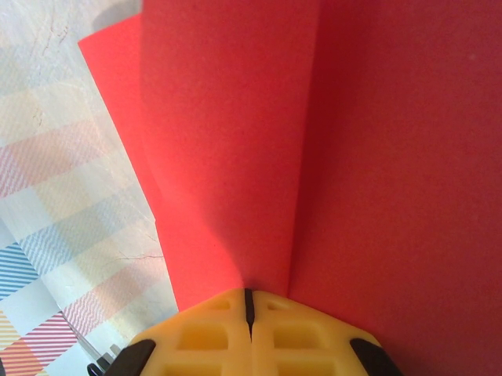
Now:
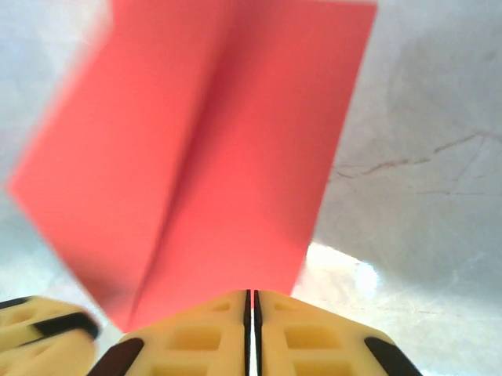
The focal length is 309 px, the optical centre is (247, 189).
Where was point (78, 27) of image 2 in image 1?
[89, 134]
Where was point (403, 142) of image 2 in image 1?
out of view
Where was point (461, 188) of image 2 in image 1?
out of view
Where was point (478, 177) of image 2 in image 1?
out of view
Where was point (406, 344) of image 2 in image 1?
out of view
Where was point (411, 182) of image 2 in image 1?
out of view
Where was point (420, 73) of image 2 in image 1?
out of view
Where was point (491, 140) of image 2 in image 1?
out of view
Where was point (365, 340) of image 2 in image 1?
on the gripper
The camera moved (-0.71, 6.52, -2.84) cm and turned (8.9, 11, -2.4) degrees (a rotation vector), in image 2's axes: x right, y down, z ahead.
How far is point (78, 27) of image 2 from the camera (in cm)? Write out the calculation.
In image 1: (89, 134)
Lens distortion: small
Without the rotation = (89, 134) rotated by (-8.9, -11, 2.4) degrees = (11, 170)
Disparity in y = 170 - 27 = 143 px
Pixels from centre = 170 - 189 = -19 px
Depth = (focal length · move down - pixels from centre · move ahead) / disparity = (309 · 6.52 - (-19) · (-2.84)) / 143 = (2014.68 - 53.96) / 143 = 1960.72 / 143 = 13.7 cm
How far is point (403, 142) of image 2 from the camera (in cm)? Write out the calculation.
In image 1: out of view, so can't triangulate
Depth by eye ≈ 8.3 cm
